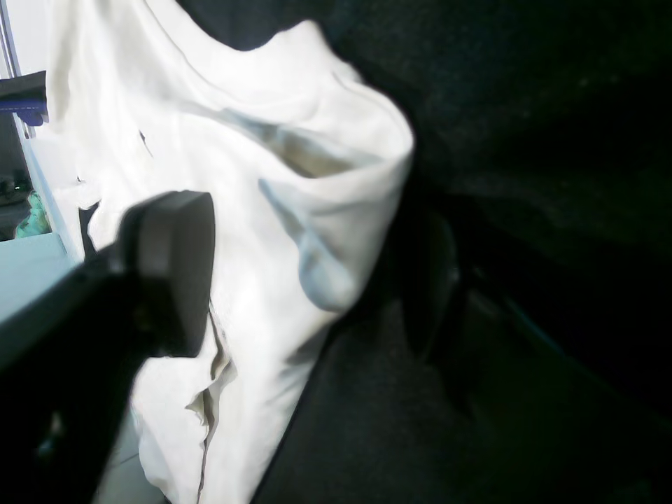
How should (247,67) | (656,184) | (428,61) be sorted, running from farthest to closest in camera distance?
1. (247,67)
2. (428,61)
3. (656,184)

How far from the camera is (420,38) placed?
8.7 cm

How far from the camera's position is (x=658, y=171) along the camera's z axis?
66mm

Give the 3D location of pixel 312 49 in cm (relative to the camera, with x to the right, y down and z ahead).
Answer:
(-0.7, -5.4, 10.2)

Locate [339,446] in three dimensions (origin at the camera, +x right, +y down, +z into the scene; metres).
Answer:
(0.001, 0.078, 0.154)

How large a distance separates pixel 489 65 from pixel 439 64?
0.036 ft

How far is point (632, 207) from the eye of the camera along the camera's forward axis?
6.9cm

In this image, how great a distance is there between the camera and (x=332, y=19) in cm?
10.2

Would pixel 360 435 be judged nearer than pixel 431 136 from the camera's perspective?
No

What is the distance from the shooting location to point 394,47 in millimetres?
92

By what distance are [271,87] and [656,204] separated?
0.297 feet

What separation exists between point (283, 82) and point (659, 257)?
0.298ft

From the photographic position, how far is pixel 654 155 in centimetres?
6.5

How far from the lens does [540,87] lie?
74 millimetres

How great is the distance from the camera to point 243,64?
0.115m

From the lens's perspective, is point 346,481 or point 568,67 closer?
point 568,67

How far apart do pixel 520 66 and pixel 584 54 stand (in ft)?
0.034

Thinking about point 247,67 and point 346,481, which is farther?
point 346,481

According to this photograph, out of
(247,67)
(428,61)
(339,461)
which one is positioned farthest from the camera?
(339,461)

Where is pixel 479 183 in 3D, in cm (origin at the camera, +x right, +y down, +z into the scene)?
(3.1, -1.5, 8.7)

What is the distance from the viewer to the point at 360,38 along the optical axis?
9.8 cm
